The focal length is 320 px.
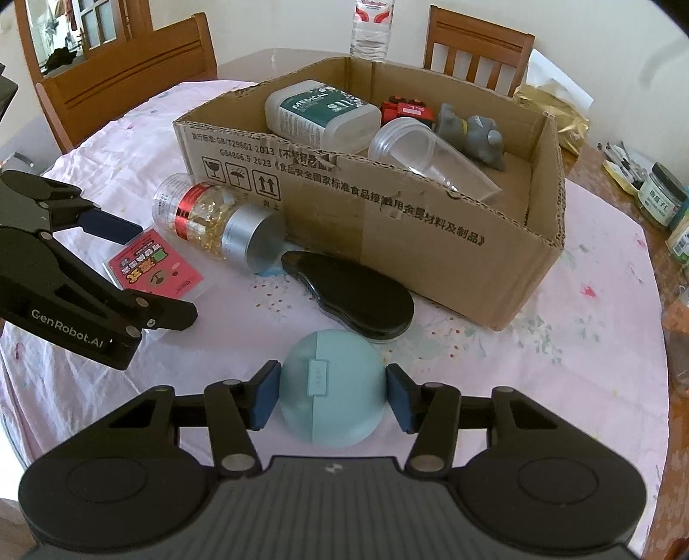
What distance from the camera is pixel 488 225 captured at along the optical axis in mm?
126

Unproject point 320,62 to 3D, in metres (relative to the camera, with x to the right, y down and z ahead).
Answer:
(-0.014, -0.248, 0.276)

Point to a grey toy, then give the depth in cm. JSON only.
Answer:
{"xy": [473, 133], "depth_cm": 24.4}

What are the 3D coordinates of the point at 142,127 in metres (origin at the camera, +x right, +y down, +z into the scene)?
(-0.263, -0.232, 0.340)

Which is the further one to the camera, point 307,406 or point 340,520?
point 307,406

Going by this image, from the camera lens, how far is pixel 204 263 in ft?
0.671

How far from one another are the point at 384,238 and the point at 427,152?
71 millimetres

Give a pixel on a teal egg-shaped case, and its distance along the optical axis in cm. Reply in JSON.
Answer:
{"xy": [331, 387], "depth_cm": 12.7}

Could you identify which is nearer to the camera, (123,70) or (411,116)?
(411,116)

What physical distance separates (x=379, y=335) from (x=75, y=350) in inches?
5.76

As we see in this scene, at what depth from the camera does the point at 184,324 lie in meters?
0.166

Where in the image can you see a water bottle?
(370, 26)

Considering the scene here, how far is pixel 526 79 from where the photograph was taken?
0.354 metres

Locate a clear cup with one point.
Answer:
(426, 155)

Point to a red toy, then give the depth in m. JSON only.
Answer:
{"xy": [404, 110], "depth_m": 0.268}

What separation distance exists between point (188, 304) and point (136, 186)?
181 mm

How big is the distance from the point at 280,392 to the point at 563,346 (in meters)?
0.180

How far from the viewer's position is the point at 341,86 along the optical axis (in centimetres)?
32.6

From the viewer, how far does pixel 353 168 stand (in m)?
0.143

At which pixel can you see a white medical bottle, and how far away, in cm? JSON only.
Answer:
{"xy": [319, 112], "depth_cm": 21.7}

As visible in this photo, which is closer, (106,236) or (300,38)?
(106,236)

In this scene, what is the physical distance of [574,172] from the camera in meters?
0.315

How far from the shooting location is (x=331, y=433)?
12.3cm
